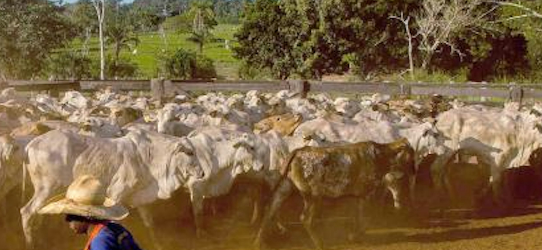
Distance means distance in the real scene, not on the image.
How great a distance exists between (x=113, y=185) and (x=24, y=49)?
36669 mm

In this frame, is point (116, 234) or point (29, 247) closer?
point (116, 234)

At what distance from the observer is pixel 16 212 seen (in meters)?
12.2

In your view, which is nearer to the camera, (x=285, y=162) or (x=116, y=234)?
(x=116, y=234)

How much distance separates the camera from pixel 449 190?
15.0 metres

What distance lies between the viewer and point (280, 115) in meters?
16.6

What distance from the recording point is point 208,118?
52.5ft

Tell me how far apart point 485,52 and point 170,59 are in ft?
65.6

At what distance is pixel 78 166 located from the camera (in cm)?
1079

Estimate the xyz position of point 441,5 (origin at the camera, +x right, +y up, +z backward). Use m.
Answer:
(9.79, 6.85, -46.41)

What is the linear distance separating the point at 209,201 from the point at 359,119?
404 centimetres

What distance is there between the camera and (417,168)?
15.3 metres

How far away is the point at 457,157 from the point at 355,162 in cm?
624

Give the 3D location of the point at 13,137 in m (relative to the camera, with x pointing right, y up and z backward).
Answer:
(-3.82, -0.18, -11.74)

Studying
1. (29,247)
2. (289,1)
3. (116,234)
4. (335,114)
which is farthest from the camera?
(289,1)

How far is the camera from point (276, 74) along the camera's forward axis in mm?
47023

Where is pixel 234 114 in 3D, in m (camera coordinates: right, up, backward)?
(-0.77, 0.23, -16.91)

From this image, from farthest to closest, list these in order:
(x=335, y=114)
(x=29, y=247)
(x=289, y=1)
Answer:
(x=289, y=1), (x=335, y=114), (x=29, y=247)

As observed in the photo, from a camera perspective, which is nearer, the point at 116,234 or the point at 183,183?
the point at 116,234

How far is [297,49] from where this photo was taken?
45819mm

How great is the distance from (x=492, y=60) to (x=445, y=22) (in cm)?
555

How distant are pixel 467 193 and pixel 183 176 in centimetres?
649

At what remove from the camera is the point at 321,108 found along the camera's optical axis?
19067mm
